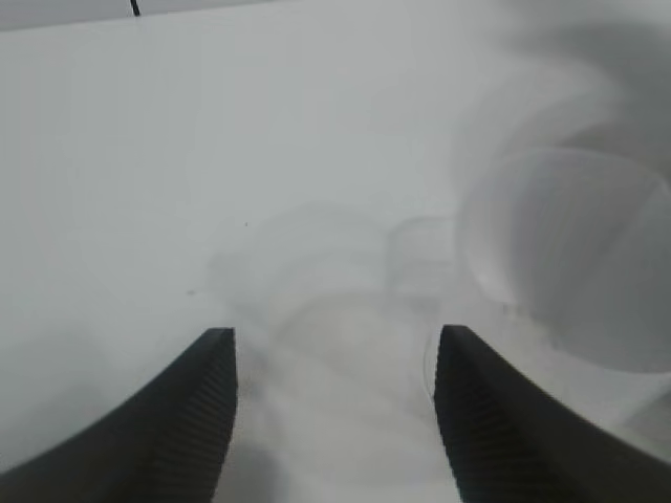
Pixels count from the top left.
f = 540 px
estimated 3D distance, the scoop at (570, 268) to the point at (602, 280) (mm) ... 14
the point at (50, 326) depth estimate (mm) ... 220
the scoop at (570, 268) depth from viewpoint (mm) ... 249
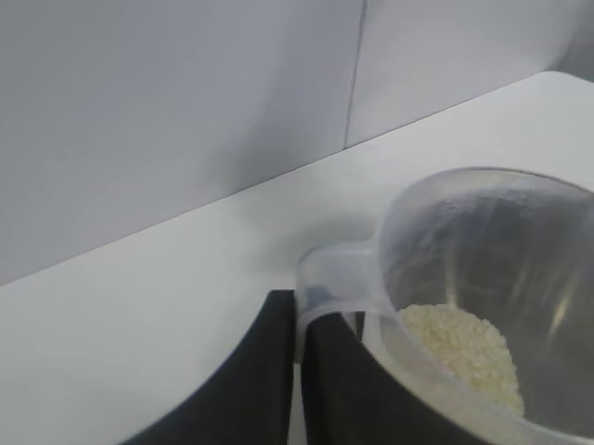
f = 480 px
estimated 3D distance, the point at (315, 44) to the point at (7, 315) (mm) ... 320
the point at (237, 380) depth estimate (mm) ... 78
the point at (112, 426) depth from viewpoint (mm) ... 298
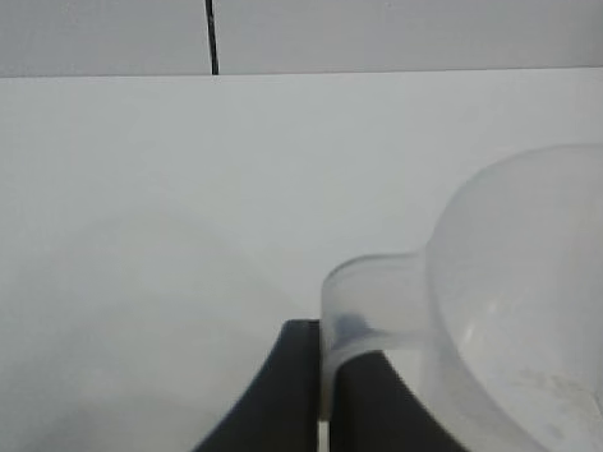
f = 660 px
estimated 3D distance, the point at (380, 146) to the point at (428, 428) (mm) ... 270
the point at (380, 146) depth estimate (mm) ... 344
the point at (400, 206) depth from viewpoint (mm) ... 317
